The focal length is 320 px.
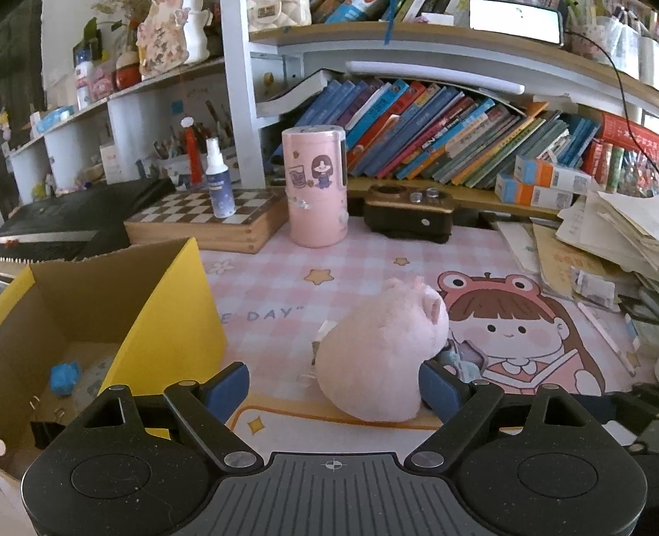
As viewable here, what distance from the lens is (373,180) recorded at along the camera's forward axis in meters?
0.581

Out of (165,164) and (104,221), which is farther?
(165,164)

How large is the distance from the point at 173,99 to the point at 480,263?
36.23 inches

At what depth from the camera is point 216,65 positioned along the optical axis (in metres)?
0.532

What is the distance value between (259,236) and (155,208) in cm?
24.8

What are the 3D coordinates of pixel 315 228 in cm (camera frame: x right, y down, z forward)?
(-1.9, -5.4, 43.7)

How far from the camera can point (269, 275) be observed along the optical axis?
0.400 meters

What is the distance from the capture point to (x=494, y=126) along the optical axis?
1.576 ft

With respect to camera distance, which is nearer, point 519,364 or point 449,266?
point 519,364

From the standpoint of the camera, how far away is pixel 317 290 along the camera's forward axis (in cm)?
36.9

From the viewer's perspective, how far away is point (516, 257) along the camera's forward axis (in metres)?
0.402

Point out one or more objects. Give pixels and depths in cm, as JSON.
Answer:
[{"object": "pink cylinder", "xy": [316, 191], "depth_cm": 40.8}, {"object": "spray bottle", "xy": [220, 182], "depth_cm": 42.2}, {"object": "pink desk mat", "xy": [270, 302], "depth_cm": 35.5}, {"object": "pink plush pig", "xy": [380, 353], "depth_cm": 18.8}, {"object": "yellow cardboard box", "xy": [162, 318], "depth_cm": 18.4}, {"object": "chessboard case", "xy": [205, 216], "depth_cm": 46.3}]

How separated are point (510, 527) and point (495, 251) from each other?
1.481 ft

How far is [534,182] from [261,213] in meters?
0.456

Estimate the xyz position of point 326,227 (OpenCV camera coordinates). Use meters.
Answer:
(-0.004, -0.056, 0.438)

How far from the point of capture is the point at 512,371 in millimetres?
249

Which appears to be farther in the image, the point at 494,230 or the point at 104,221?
the point at 104,221

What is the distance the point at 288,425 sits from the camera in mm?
225
